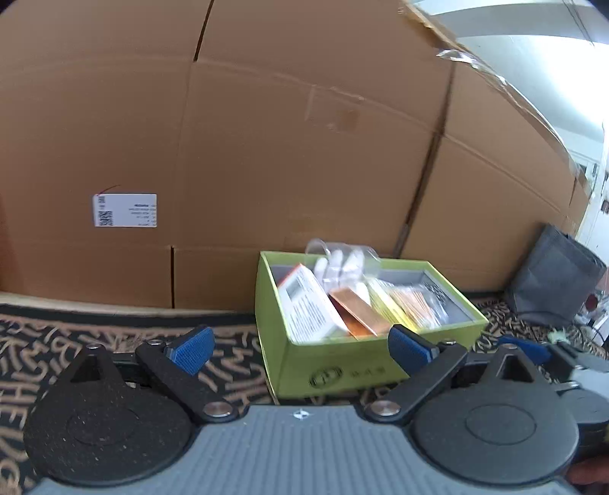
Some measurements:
(1) Need depth of pixel (x=324, y=91) from the camera. Report lengths in m. Use a full sentence.
Solution: Measured from the camera, pixel (x=324, y=91) is 0.294 metres away.
(2) How far does pixel (x=324, y=91) sit from pixel (x=178, y=144) (m)? Use a full sentence.
Solution: The actual distance between pixel (x=178, y=144) and pixel (x=324, y=91) is close to 0.179 metres.
(3) Check the photo: how much farther is pixel (x=220, y=264) than pixel (x=304, y=96) (m)? Use a full sentence.
Solution: In this image, pixel (x=220, y=264) is behind pixel (x=304, y=96) by roughly 0.070 metres.
(4) Which is closer to where the photo was taken from, pixel (x=487, y=62) or pixel (x=91, y=76)? Use a full sentence.
Solution: Of the two, pixel (x=487, y=62) and pixel (x=91, y=76), the one nearest the camera is pixel (x=91, y=76).
(5) how far between pixel (x=91, y=76) and pixel (x=487, y=62)
Report lengths in m. Use a full sentence.
Solution: The estimated distance from pixel (x=487, y=62) to pixel (x=91, y=76) is 0.610 metres.
(6) Could you estimate how far pixel (x=178, y=144) is from the camera (m)? Use a full sentence.
Solution: Pixel (x=178, y=144) sits 0.273 metres from the camera.
(7) Give me the depth of pixel (x=262, y=45). Report lengths in m. Use a full sentence.
Solution: The scene depth at pixel (x=262, y=45) is 0.245 metres.
